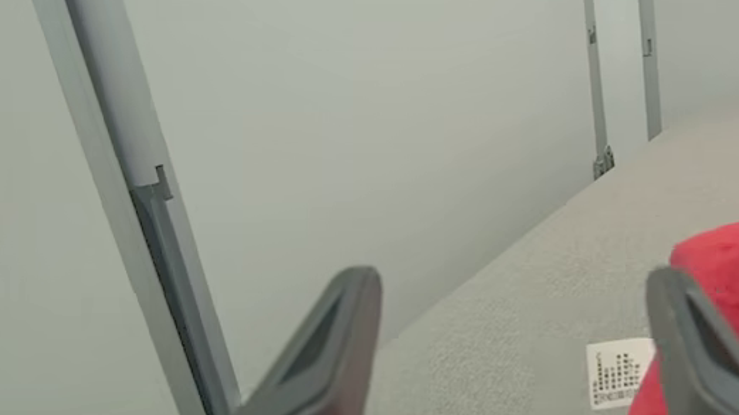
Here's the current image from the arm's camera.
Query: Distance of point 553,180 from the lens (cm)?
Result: approx. 136.2 cm
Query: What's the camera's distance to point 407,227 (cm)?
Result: approx. 101.1 cm
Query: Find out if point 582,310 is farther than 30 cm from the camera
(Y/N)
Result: Y
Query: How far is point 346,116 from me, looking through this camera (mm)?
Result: approx. 905 mm
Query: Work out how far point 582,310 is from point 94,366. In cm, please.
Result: approx. 43.0 cm
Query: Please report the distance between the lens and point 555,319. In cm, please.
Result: approx. 52.9 cm
